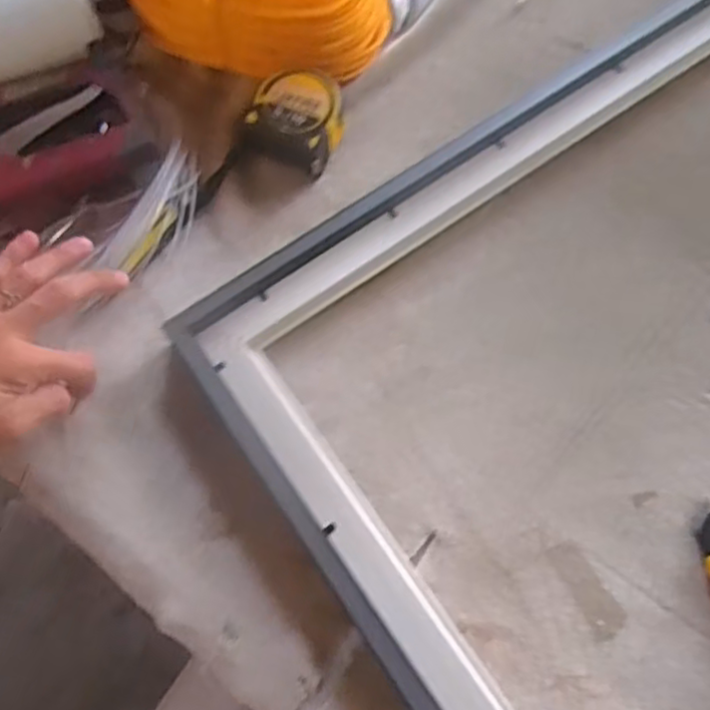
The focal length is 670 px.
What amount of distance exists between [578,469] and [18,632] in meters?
0.98

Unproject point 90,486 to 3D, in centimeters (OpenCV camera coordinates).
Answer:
(-16.5, 8.1, 41.3)

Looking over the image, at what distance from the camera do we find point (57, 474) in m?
0.41

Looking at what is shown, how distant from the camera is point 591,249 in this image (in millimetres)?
466

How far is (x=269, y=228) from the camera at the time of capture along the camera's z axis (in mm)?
483

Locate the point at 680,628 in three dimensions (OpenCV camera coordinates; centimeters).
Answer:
(18.1, 15.2, 38.2)

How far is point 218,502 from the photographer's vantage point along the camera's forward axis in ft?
1.33

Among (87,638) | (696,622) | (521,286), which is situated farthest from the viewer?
(87,638)

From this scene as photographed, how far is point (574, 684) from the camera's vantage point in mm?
374

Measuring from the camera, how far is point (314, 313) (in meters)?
0.45

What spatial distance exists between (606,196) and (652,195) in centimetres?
3.2

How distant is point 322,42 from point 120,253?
210 millimetres

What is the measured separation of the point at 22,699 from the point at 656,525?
40.31 inches

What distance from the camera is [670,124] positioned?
0.50 meters

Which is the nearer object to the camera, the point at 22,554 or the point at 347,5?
the point at 347,5

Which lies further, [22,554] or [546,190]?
[22,554]

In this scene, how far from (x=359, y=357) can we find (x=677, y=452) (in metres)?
0.20

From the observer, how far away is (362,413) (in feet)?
1.41

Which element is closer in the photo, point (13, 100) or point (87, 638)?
point (13, 100)

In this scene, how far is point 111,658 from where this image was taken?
3.606 feet

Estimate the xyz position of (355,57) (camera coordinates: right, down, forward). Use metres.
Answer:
(0.000, -0.225, 0.499)

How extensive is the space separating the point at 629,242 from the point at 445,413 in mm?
178

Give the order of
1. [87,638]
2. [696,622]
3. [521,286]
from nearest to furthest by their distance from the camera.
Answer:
[696,622] < [521,286] < [87,638]
